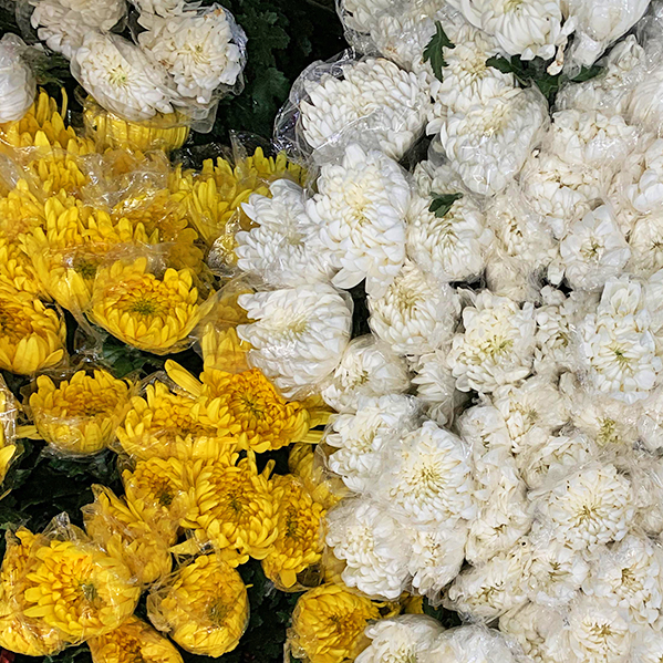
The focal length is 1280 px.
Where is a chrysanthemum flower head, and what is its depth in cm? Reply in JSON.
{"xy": [244, 407], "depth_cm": 88.8}
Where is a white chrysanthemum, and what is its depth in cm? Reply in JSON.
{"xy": [362, 217], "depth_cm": 84.3}
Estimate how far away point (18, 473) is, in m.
0.874
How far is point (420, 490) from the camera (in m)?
0.848
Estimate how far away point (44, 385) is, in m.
0.867
